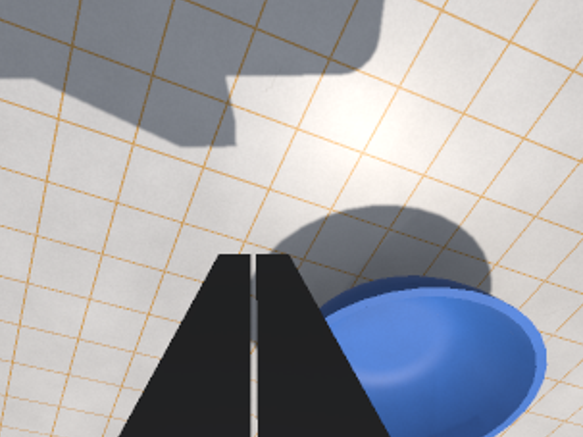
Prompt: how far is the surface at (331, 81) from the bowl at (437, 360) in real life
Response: 108 mm.

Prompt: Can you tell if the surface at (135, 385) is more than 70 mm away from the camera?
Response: Yep.

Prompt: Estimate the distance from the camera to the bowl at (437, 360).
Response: 166 mm.

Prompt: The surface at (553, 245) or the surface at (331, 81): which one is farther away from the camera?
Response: The surface at (553, 245).

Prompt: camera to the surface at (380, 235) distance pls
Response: 139 mm.

